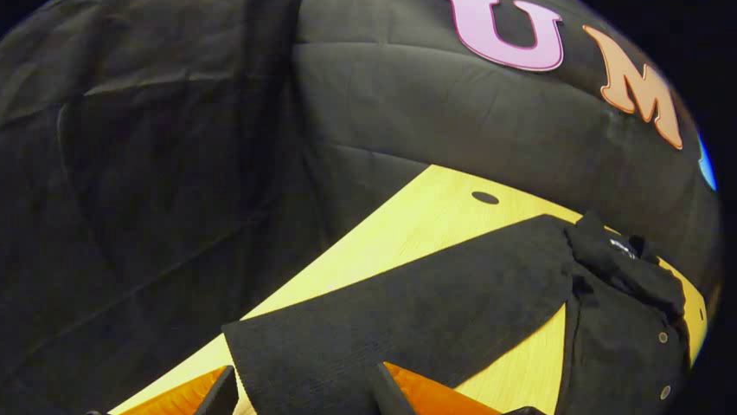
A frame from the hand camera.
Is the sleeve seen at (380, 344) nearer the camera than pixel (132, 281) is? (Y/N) Y
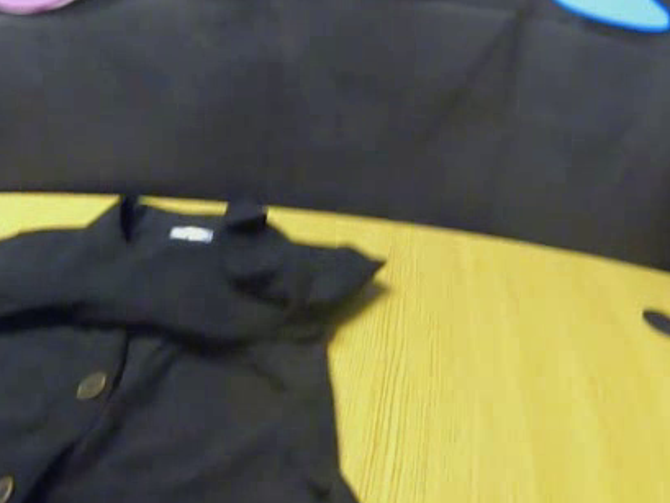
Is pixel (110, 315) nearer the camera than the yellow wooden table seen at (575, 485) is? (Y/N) N
